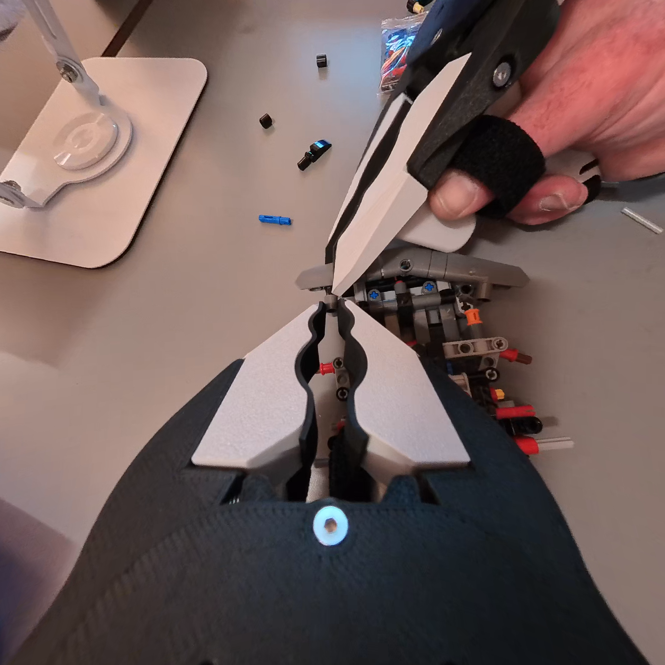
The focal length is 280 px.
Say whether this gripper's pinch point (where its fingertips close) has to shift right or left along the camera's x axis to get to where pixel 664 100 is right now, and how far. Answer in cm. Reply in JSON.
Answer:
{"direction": "right", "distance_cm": 11.6}

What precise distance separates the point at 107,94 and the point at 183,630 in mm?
411

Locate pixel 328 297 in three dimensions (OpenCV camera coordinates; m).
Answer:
(-0.002, -0.018, 0.147)

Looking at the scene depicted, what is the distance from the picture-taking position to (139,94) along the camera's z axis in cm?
26.6

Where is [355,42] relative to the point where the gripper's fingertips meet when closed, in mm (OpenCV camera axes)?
(21, -244, 97)

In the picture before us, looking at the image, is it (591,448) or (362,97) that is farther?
(362,97)

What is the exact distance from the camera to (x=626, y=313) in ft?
0.52

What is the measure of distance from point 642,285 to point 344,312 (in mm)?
180

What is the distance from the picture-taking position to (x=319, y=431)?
16.6 cm

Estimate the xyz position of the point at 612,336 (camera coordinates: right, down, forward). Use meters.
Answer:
(0.157, 0.002, 0.157)

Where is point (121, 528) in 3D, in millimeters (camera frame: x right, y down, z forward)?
(-40, 37, 52)

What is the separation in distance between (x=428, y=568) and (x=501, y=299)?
0.17 meters

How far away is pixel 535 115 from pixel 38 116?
0.43 meters

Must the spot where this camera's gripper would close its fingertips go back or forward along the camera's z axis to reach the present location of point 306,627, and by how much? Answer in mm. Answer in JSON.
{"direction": "back", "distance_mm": 113}

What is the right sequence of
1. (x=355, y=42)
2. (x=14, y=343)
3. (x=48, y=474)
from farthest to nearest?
(x=355, y=42), (x=14, y=343), (x=48, y=474)

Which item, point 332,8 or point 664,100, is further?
point 332,8

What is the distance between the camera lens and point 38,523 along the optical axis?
0.567 feet

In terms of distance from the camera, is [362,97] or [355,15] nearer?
[362,97]

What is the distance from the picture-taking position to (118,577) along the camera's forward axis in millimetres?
43

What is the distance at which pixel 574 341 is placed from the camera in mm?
159

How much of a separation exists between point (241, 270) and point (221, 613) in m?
0.19

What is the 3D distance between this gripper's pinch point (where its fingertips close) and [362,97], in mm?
198

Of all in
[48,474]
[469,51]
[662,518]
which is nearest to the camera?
[469,51]

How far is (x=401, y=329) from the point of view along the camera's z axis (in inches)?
6.20

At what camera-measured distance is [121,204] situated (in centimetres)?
23.2

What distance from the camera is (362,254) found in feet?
0.42
